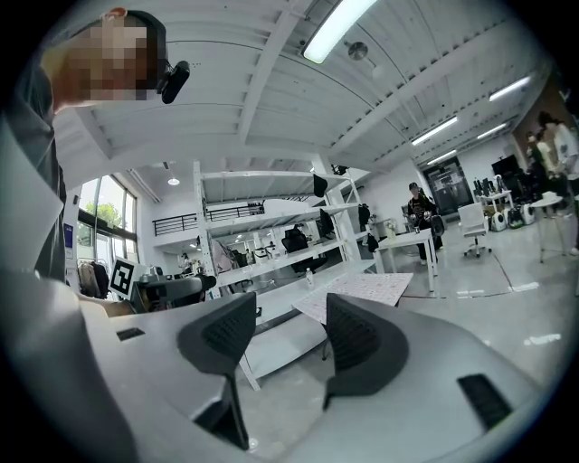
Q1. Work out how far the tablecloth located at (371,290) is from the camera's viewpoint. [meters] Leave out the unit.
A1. 0.86

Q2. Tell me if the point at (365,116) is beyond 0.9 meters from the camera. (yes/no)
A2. yes

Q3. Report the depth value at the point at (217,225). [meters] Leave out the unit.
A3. 0.93

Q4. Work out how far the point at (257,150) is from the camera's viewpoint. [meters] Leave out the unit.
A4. 1.88

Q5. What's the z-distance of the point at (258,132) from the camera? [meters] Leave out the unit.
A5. 1.80

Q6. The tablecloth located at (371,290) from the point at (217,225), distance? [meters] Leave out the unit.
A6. 1.22

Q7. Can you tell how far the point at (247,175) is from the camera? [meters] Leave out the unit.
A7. 1.13

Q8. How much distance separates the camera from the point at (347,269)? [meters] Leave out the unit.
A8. 1.67

